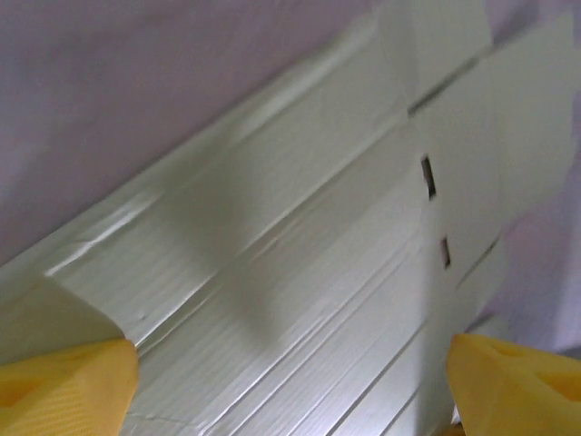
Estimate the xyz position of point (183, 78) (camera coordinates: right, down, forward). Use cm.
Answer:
(-2.3, -3.2, 8.1)

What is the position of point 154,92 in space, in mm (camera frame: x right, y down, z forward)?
(-29, -28, 78)

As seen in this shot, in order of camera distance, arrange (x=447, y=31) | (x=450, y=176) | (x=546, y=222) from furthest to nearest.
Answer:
(x=546, y=222)
(x=450, y=176)
(x=447, y=31)

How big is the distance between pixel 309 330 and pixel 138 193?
3.05 inches

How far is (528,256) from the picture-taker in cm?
22.4

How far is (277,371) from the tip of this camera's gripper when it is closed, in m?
0.04

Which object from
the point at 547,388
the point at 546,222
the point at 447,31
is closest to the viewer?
the point at 547,388

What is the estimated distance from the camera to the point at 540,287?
9.97 inches

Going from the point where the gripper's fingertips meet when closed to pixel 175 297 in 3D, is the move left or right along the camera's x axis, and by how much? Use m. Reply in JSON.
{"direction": "left", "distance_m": 0.030}

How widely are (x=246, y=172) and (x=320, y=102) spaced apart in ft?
0.10

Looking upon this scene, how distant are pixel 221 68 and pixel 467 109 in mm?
107

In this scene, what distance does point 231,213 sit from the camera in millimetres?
97

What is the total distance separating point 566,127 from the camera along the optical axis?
203mm

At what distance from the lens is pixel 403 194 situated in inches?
5.36

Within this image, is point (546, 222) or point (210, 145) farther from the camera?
point (546, 222)

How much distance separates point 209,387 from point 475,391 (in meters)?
0.07

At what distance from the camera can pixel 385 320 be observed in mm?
153

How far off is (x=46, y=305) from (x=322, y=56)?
9.3 cm

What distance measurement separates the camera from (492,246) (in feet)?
0.63

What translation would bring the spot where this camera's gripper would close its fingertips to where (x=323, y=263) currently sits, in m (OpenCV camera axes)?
(0.012, -0.020, 0.030)

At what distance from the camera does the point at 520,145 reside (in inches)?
6.98

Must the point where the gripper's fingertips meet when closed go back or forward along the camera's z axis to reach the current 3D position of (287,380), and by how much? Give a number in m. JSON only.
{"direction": "forward", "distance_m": 0.036}

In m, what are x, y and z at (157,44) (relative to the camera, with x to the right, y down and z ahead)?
(-0.027, -0.038, 0.076)

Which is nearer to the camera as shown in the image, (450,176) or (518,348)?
(518,348)

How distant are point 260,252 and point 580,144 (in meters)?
0.23

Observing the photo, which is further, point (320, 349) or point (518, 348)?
point (320, 349)

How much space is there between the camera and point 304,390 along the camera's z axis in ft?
0.45
